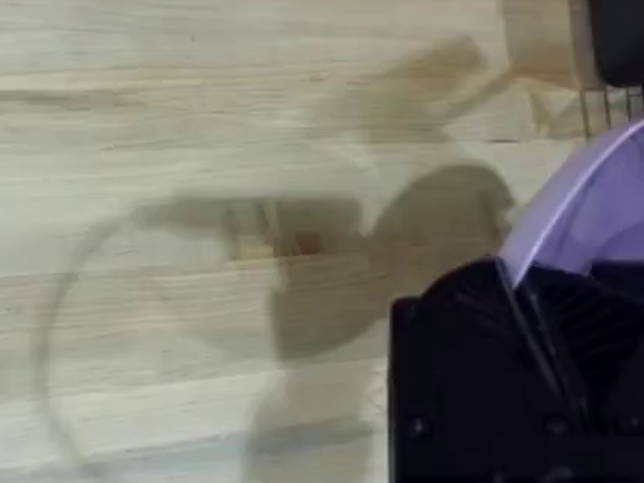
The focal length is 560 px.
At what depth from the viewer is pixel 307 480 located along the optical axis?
18.24 inches

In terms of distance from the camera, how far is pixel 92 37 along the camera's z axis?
452 mm

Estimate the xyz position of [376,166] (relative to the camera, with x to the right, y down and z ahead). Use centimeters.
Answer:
(4.8, -6.5, 48.1)

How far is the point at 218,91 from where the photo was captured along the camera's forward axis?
464 mm

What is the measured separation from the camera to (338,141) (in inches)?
18.77

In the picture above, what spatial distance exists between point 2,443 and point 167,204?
0.684 feet

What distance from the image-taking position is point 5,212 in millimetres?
437

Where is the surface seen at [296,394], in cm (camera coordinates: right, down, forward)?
(-2.0, 12.6, 46.4)

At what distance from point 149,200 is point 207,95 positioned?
9.6cm

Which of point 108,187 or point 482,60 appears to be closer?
point 108,187

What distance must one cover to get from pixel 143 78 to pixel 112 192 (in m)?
0.093

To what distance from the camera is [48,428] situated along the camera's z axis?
1.426 ft

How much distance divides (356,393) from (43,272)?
0.260m

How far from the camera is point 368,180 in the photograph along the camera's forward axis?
1.574ft

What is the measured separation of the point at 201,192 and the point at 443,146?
8.34 inches

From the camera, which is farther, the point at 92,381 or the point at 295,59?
the point at 295,59

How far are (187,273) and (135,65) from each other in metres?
0.169

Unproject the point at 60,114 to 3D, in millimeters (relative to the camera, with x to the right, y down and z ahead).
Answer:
(-196, -96, 446)

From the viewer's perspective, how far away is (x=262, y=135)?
468mm

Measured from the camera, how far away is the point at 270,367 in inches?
18.16

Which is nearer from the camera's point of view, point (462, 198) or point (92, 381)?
point (92, 381)
